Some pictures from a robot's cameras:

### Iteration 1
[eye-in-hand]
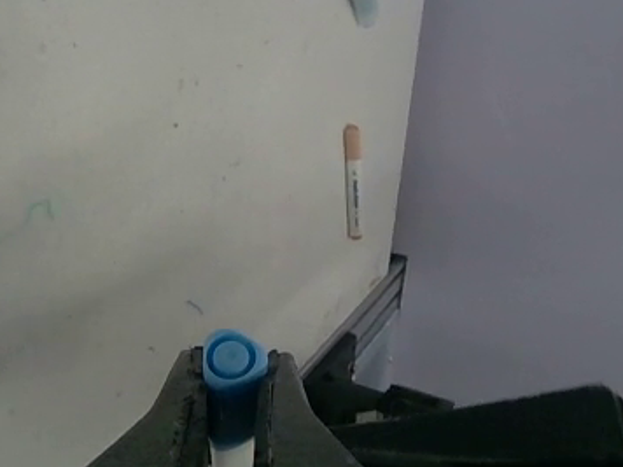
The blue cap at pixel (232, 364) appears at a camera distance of twelve centimetres.
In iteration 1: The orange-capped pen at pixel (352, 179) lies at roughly sixty-one centimetres from the camera.
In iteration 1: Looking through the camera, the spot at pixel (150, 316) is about thirty-six centimetres away.

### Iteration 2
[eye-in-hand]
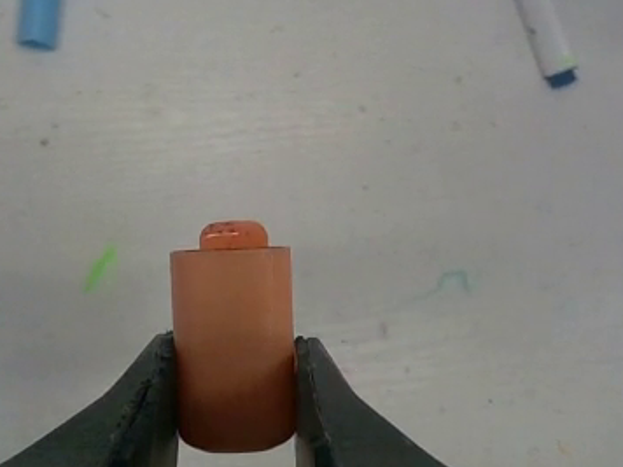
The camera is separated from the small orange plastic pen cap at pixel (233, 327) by thirteen centimetres.
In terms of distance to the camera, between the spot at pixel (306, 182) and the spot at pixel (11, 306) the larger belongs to the spot at pixel (306, 182).

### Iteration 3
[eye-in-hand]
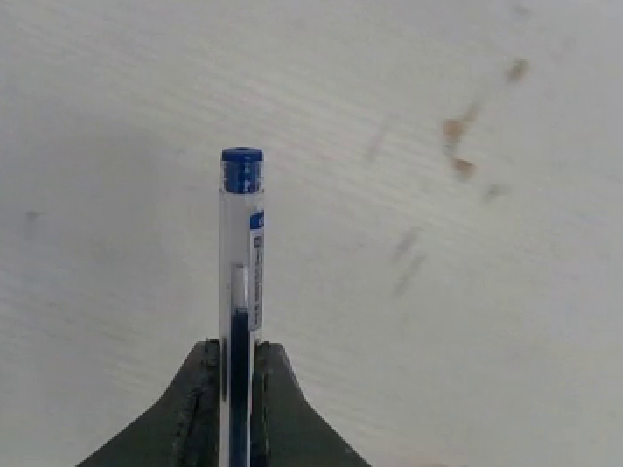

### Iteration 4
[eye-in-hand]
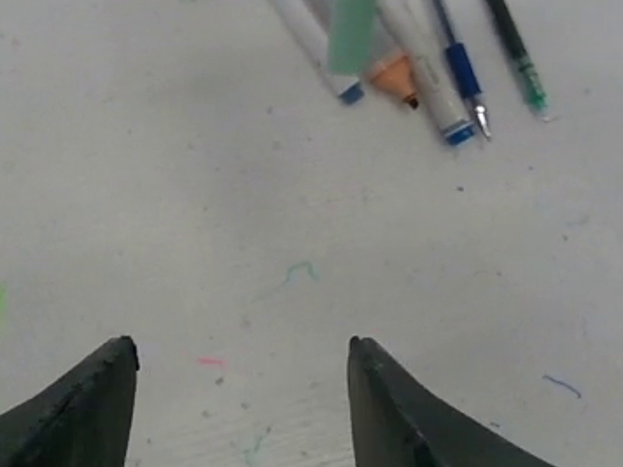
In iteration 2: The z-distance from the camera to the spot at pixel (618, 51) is thirty-one centimetres.

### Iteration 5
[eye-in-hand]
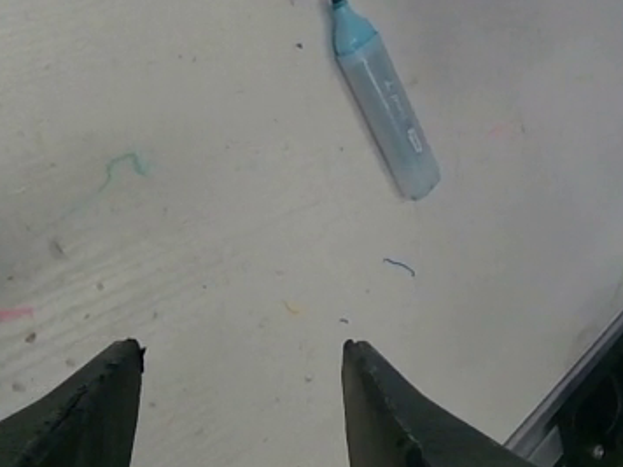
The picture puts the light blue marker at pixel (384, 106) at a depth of thirty-one centimetres.
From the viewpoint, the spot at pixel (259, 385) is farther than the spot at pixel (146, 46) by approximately four centimetres.

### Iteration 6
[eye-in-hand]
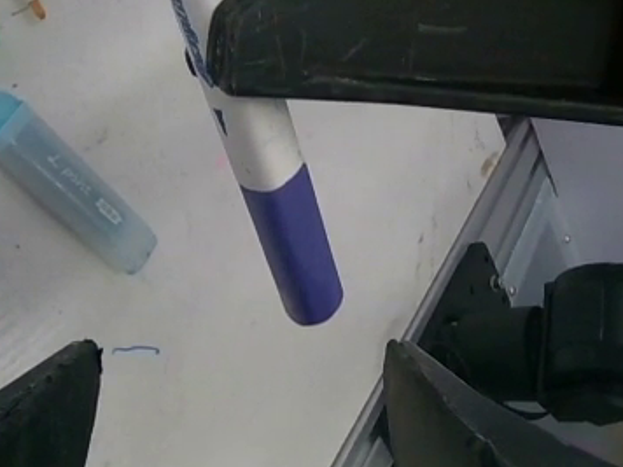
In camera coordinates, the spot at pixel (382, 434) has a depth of forty-one centimetres.
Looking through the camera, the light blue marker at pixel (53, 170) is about twenty-five centimetres away.
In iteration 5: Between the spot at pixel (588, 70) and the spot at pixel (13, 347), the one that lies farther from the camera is the spot at pixel (588, 70).
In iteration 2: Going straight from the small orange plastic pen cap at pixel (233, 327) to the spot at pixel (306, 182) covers fourteen centimetres.
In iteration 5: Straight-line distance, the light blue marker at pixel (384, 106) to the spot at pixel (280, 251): eight centimetres.
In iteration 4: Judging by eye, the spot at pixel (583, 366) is thirty-six centimetres from the camera.
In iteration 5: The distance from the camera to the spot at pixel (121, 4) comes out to twenty-three centimetres.
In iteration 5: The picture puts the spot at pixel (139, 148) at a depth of twenty-three centimetres.
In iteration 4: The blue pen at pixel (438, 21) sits thirty-seven centimetres from the camera.
